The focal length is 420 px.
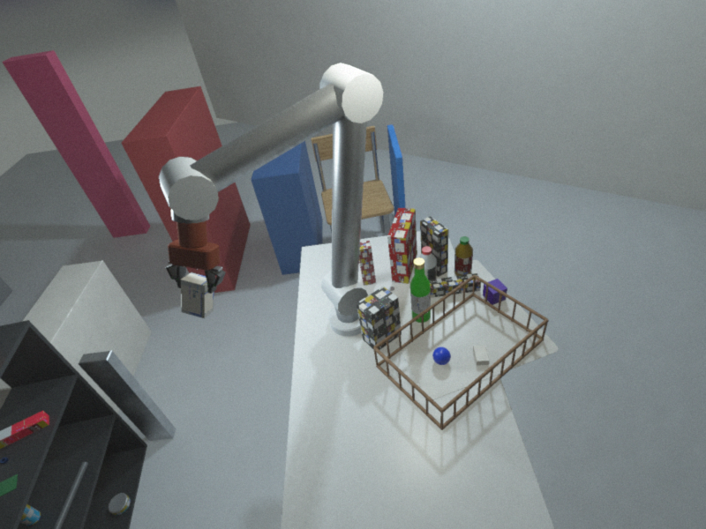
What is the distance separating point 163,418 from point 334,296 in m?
1.427

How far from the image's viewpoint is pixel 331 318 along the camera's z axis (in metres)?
1.354

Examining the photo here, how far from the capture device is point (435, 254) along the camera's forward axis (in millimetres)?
1427

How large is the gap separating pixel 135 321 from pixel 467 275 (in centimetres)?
214.2

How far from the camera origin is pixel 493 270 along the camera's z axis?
9.218ft

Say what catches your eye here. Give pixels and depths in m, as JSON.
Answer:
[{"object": "box", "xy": [402, 245], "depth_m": 1.366}, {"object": "block", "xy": [494, 294], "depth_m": 1.320}, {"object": "bottle", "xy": [420, 291], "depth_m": 1.246}]

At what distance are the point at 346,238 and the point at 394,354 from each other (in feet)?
1.250

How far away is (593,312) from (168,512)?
243.4cm

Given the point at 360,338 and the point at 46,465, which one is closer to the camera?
the point at 360,338

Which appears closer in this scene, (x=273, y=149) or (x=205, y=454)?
(x=273, y=149)

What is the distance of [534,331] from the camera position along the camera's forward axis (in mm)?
1142

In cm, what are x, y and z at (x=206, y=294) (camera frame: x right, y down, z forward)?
(-35.2, 7.3, 101.9)

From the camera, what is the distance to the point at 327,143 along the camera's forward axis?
2.755 m

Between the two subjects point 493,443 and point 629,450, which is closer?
point 493,443

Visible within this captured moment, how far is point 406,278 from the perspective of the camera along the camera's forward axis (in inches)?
57.42

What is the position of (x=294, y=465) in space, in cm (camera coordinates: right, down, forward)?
(-14.5, 49.9, 104.8)

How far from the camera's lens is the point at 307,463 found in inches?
41.29

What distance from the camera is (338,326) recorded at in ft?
4.348
